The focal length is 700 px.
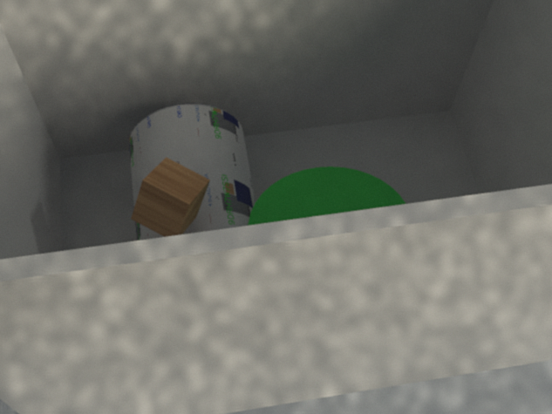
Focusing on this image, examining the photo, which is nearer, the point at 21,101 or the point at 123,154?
the point at 21,101

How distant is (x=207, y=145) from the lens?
1.366ft

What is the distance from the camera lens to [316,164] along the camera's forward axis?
0.497m

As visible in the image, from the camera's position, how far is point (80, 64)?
0.416 meters

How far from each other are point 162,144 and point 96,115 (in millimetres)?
69

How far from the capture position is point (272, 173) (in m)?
0.493

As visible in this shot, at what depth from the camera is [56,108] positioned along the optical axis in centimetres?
44.6

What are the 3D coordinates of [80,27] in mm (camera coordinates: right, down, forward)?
(-108, -99, 390)

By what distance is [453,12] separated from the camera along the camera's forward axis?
1.412 ft

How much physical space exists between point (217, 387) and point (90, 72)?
201mm

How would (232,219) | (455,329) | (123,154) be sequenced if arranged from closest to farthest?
(455,329), (232,219), (123,154)

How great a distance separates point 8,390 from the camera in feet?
1.017

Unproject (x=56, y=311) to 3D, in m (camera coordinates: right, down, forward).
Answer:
(-0.076, 0.036, 0.243)

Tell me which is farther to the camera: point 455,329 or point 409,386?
point 409,386

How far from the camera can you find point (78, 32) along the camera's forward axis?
0.393 meters

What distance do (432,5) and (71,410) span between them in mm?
305

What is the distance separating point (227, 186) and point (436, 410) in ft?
0.598

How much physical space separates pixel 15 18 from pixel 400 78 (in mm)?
247

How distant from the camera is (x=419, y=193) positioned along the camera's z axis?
0.488 metres

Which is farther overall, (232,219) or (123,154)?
(123,154)

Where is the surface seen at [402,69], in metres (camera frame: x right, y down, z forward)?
(0.085, -0.092, 0.471)

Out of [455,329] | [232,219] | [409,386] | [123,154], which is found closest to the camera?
[455,329]

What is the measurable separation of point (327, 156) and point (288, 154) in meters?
0.028
